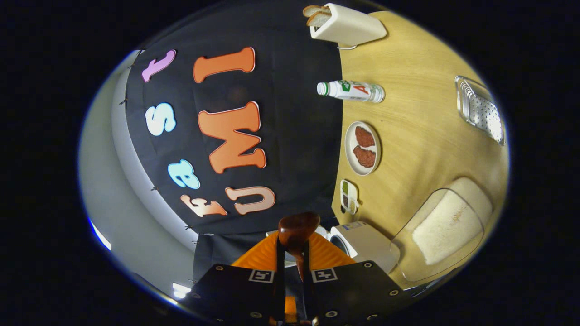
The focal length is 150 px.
### Determine whether the point at (346, 263) or the point at (387, 96) is closer to the camera. Answer in a sentence.
Comparing the point at (346, 263) and the point at (387, 96), the smaller distance from the camera belongs to the point at (346, 263).

### Which one is more in the foreground, the point at (256, 206) or the point at (205, 77)? Answer in a sentence.
Looking at the point at (256, 206) and the point at (205, 77), what sits nearer the lens is the point at (205, 77).

### From the point at (256, 206), how far is the point at (210, 257) in cm? A rough figure will do. Answer in a sentence.
The segment joining the point at (256, 206) and the point at (210, 257) has a length of 86 centimeters.

### The point at (346, 263) and the point at (205, 77): distance in cm? A rough figure will do. Answer in a sentence.
A string stretched from the point at (346, 263) to the point at (205, 77) would measure 80 centimeters.

### I'd like to know which is nearer the camera: the point at (210, 257) or the point at (360, 219). Answer in a sentence.
Of the point at (360, 219) and the point at (210, 257), the one nearer the lens is the point at (360, 219).

### how far between the point at (387, 96) and the point at (360, 219)
Use cm. A rough figure will do. Answer in a sentence.
From the point at (387, 96) to the point at (360, 219) it is 57 centimeters.

